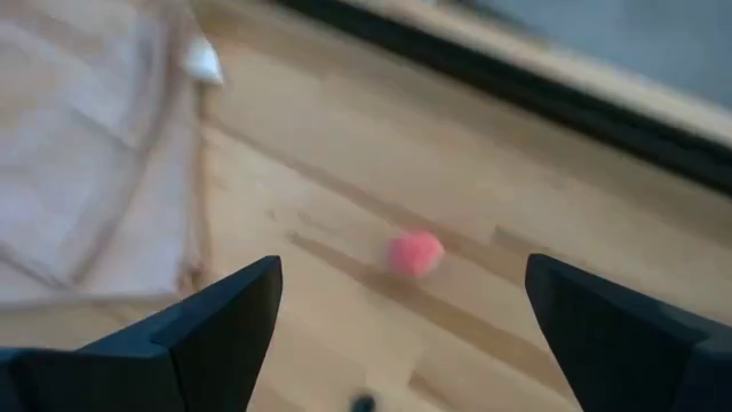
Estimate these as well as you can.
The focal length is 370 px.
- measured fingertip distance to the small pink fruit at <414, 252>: 119 millimetres.
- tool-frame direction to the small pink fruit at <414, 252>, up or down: Down.
